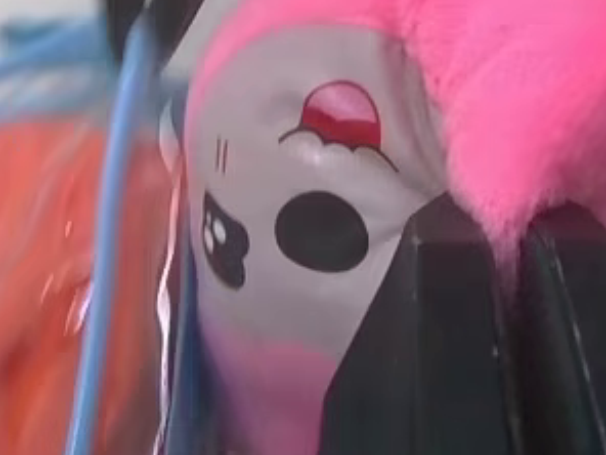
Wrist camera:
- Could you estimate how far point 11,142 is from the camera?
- 7.6 in.
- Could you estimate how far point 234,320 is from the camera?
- 4.9 in.
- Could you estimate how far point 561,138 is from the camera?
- 3.3 in.
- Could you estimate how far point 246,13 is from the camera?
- 4.6 in.
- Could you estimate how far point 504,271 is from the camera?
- 3.1 in.
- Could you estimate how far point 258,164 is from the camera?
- 4.4 in.
